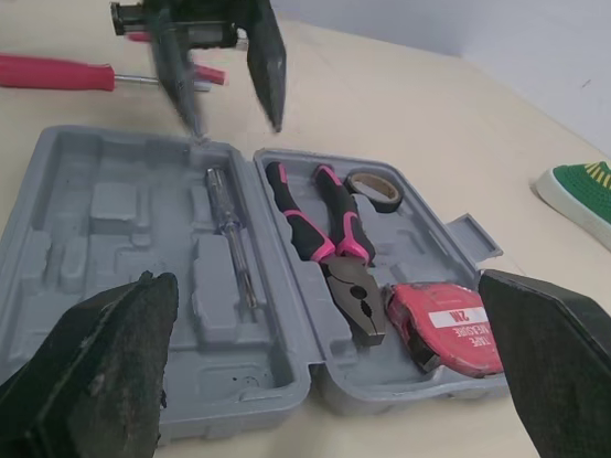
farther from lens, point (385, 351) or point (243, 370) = point (385, 351)
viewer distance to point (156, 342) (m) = 0.085
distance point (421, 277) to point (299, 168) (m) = 0.115
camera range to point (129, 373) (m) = 0.070
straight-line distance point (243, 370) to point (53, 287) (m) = 0.087
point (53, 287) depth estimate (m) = 0.181
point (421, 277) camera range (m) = 0.251
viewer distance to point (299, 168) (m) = 0.309
